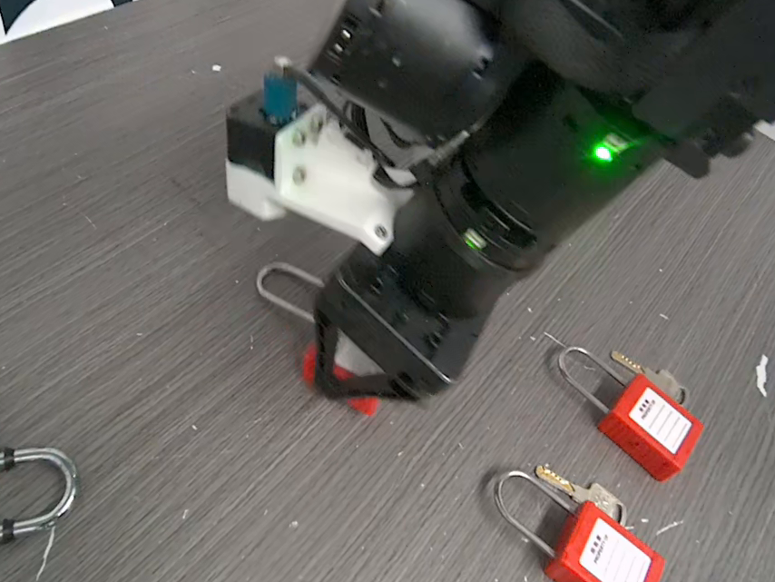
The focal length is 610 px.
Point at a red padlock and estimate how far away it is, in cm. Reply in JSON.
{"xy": [648, 423], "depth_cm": 35.6}
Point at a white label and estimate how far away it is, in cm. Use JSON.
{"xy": [612, 559], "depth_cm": 30.5}
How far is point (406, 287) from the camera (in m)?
0.267
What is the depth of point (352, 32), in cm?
18.0
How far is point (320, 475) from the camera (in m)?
0.322
